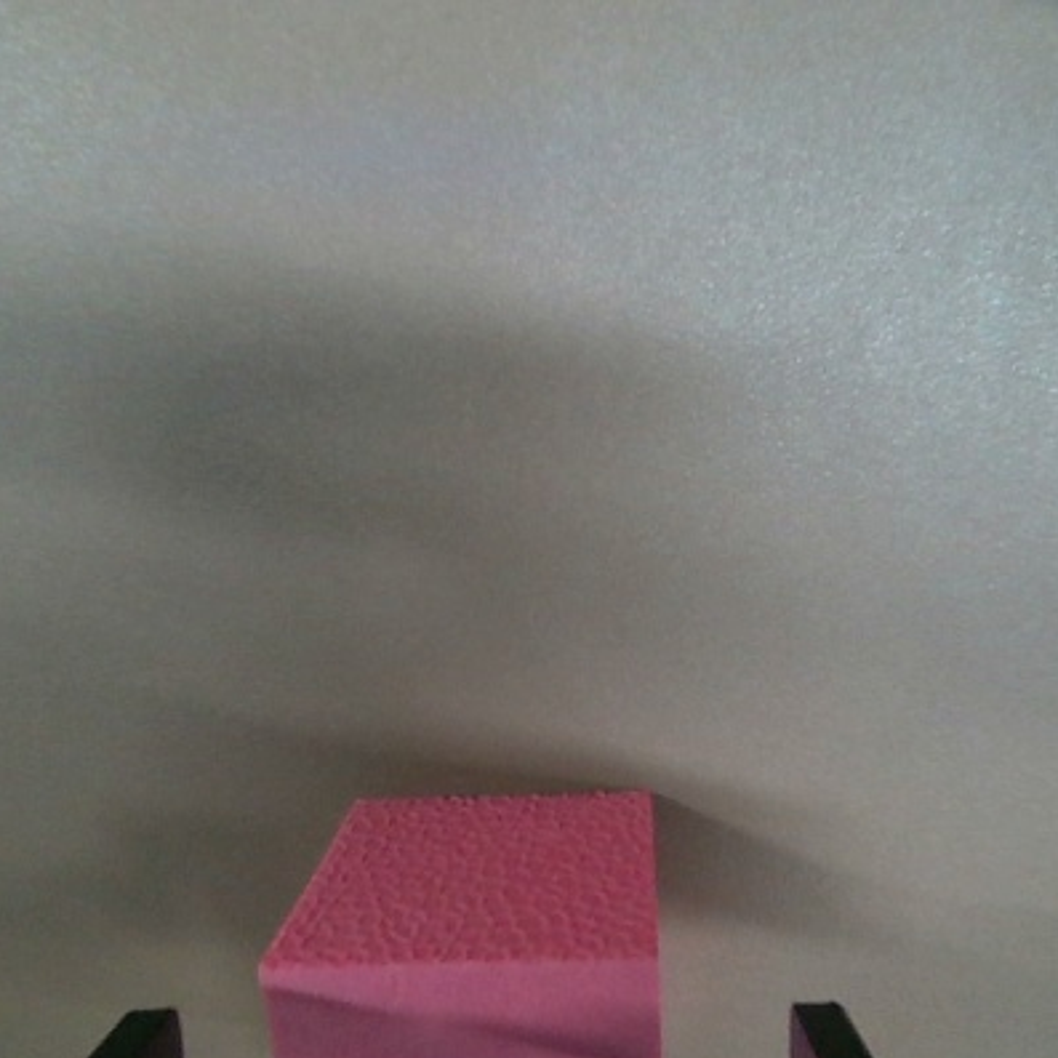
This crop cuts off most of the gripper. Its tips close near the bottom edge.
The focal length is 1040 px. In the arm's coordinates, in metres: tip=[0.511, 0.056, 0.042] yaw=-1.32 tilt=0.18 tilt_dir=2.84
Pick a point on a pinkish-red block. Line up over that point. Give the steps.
Pinkish-red block: pixel (459, 974)
Where the gripper would land: (490, 1019)
Error right in the image: about -0.002 m
Error up in the image: about 0.016 m
Image right, in the arm's axes = (cos(yaw), sin(yaw)) = (cos(-1.32), sin(-1.32)) = (0.248, -0.969)
Image up, in the arm's axes = (-sin(yaw), cos(yaw)) = (0.969, 0.248)
Move = error right * image right + error up * image up = -0.002 * (0.248, -0.969) + 0.016 * (0.969, 0.248) = (0.015, 0.006) m
Goal = tip + move = (0.511, 0.056) + (0.015, 0.006) = (0.526, 0.062) m
Distance to move = sqrt(0.015^2 + 0.006^2) = 0.016 m
Lined up to begin with (within 0.02 m)? 0.016 < 0.02, so yes
